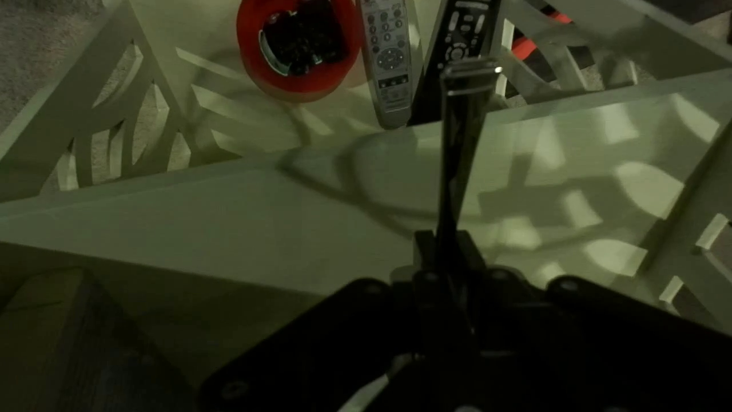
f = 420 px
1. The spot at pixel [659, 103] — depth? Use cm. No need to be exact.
It's roughly 19 cm from the lens.
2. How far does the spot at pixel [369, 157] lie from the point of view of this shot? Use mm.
About 191 mm from the camera.
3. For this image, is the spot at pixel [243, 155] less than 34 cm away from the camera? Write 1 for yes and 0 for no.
0
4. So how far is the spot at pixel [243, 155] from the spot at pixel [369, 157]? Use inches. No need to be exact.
~16 in
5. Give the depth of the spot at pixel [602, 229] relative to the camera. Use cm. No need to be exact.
Estimated at 25 cm.
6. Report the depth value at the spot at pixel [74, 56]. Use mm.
The camera is 313 mm from the spot at pixel [74, 56].
